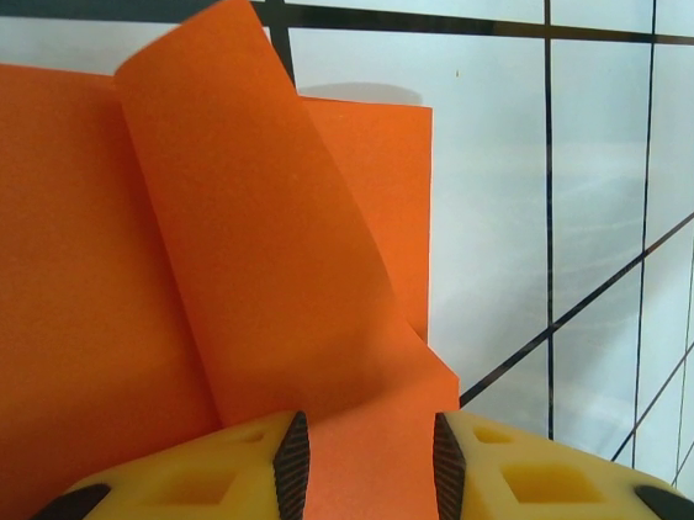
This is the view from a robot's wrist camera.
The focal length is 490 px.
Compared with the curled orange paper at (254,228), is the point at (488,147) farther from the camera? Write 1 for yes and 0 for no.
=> 1
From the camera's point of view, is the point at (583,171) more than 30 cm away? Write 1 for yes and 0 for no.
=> 0
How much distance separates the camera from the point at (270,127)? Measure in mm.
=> 74 mm
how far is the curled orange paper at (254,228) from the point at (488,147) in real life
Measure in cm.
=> 8.1 cm
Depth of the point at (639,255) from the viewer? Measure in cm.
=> 23.1 cm
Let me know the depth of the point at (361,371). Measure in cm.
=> 9.9 cm
